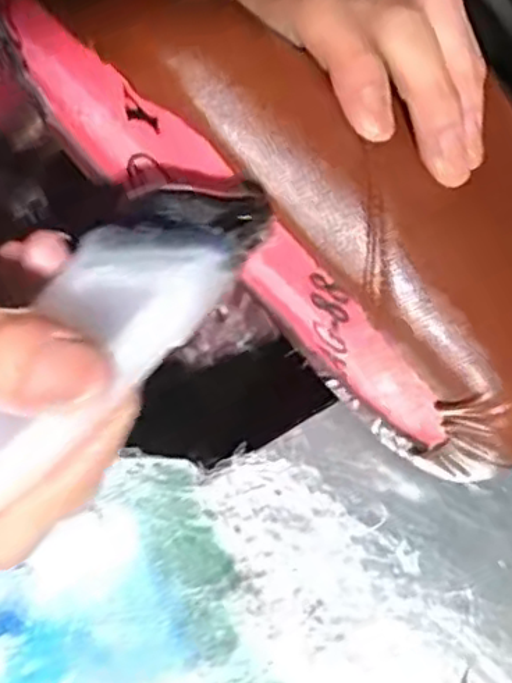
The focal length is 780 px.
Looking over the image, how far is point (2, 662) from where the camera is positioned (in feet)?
0.926

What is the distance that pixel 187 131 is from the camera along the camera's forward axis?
24.1 cm

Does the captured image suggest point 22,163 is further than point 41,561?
Yes

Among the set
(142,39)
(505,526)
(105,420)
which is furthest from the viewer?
(505,526)

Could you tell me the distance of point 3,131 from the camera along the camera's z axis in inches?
17.32

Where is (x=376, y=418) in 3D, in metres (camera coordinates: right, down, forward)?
(0.046, 0.030, 0.301)

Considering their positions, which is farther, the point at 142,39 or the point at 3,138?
the point at 3,138

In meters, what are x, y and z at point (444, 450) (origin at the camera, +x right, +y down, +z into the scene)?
(0.068, 0.040, 0.283)

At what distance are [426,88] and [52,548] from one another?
0.214m

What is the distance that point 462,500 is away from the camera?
0.325 metres

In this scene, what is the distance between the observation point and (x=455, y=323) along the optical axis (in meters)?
0.252

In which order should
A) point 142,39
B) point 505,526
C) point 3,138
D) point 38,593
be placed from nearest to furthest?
point 142,39 < point 38,593 < point 505,526 < point 3,138

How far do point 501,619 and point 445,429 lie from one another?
3.75 inches

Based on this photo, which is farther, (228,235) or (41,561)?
(41,561)

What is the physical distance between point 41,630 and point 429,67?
0.243 m

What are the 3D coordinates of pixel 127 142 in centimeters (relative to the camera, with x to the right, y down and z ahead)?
(-4.3, -6.6, 26.0)

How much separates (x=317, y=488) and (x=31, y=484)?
0.519ft

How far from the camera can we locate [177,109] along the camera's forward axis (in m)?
0.238

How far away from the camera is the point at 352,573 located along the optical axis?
0.314m

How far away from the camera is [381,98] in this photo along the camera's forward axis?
9.67 inches

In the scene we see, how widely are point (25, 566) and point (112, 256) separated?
5.63 inches

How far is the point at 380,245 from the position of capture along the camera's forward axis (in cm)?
24.8

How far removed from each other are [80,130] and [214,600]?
0.182m
